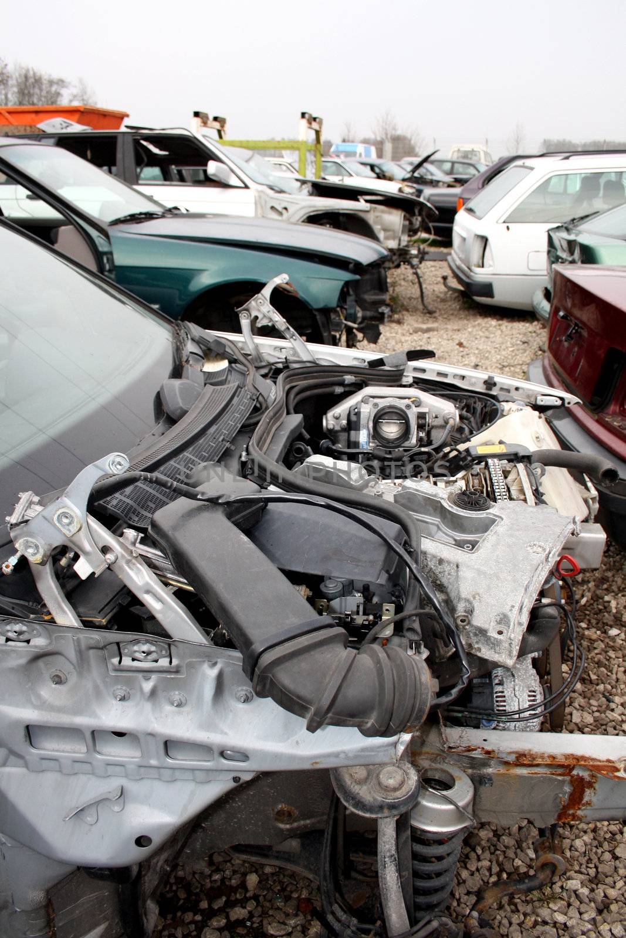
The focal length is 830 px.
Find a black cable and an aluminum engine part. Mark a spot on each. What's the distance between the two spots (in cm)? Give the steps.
Black cable: pixel (323, 503), depth: about 143.7 cm
Aluminum engine part: pixel (484, 562), depth: about 144.6 cm
Difference across the image: about 30.1 cm
Depth difference = 144.6 - 143.7 = 0.9 cm
Straight-line distance = sqrt(difference across the image^2 + depth difference^2) = sqrt(30.1^2 + 0.9^2) = 30.1 cm
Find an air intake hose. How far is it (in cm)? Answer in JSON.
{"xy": [290, 631], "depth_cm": 117.3}
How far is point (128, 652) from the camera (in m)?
1.28
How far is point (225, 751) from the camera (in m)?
1.26
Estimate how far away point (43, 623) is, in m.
1.27
